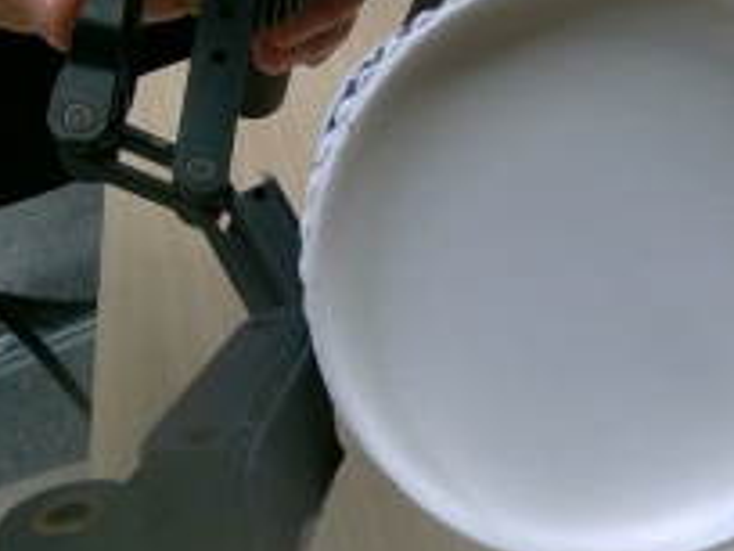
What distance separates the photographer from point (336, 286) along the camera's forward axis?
76mm

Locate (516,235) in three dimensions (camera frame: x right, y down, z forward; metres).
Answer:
(0.015, -0.004, 0.076)

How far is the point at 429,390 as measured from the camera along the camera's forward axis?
7.8 cm

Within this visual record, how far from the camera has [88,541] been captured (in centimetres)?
6.6

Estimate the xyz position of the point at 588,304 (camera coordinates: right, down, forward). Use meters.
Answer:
(0.022, 0.003, 0.076)

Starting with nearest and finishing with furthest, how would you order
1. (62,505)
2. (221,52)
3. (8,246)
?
(62,505) → (221,52) → (8,246)

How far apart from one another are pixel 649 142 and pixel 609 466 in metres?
0.032

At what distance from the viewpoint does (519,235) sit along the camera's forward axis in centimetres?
7.6

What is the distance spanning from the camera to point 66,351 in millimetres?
1504

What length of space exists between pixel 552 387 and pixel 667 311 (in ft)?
0.045

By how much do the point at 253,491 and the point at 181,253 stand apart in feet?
1.060

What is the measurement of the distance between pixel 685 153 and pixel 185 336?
291 millimetres

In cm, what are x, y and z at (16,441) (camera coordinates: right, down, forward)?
(-57.3, 27.7, 139.1)

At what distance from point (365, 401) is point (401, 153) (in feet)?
0.079

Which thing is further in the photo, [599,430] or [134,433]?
[134,433]

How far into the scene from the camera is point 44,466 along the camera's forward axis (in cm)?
132.8

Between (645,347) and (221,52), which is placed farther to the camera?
(221,52)

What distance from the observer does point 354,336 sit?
0.077 meters

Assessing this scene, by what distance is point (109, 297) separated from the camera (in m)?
0.379

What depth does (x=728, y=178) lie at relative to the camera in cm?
7.3

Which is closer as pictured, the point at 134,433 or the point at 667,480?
the point at 667,480

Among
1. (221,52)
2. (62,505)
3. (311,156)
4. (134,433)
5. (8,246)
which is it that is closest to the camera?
(62,505)

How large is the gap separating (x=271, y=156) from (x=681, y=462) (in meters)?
0.371
